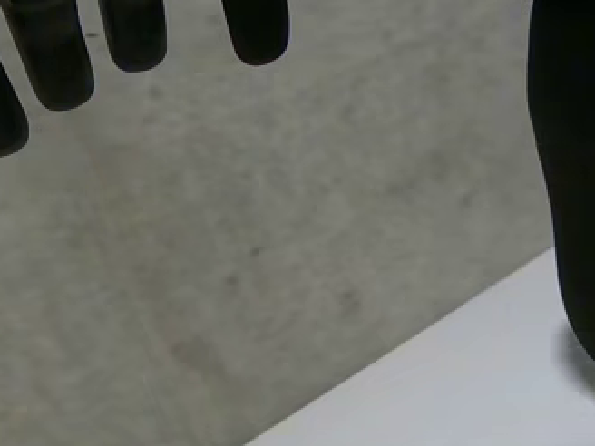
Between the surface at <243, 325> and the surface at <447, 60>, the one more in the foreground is the surface at <243, 325>.
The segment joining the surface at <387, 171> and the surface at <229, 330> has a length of 26.3 cm.
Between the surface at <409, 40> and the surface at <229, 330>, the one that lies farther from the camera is the surface at <409, 40>.
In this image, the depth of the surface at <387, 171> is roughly 82.2 cm.
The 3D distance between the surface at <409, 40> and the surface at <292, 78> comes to 16.5 cm.
